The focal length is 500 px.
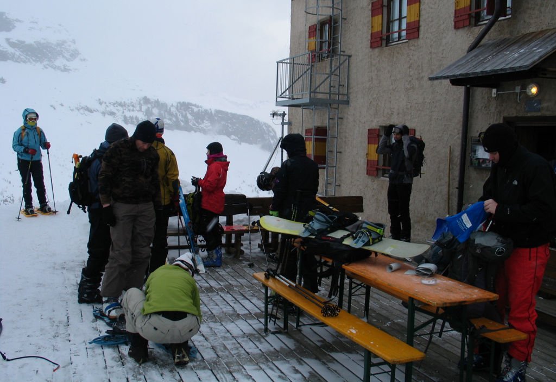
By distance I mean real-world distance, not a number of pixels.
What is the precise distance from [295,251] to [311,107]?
781cm

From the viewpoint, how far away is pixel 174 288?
13.2 feet

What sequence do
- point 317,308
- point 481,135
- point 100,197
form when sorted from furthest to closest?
point 481,135 > point 100,197 > point 317,308

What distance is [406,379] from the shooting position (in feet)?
11.7

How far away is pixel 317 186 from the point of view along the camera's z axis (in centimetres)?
580

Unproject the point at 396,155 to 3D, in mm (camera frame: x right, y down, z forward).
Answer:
(2020, -610, 8445)

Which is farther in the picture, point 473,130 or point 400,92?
point 400,92

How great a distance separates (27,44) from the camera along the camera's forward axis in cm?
7362

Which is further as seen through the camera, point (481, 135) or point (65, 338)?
point (481, 135)

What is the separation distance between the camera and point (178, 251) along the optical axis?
8391 millimetres

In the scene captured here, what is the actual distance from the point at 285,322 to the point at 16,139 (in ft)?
26.2

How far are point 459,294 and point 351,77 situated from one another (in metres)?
8.98

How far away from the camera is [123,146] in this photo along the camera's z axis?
522 cm

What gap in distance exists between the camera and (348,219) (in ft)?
16.7

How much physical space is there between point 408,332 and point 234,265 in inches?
170

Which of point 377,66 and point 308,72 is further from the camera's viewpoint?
point 308,72

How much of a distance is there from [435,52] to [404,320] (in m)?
5.71

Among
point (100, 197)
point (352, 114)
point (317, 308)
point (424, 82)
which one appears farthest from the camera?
point (352, 114)

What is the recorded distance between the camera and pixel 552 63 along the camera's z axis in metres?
6.27

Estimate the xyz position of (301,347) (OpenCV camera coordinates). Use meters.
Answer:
(0.22, 1.50, 4.75)

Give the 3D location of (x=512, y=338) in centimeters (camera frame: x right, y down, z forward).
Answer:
(175, 110, 370)

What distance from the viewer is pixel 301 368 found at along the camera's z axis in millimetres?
4285

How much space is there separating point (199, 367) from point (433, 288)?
206cm
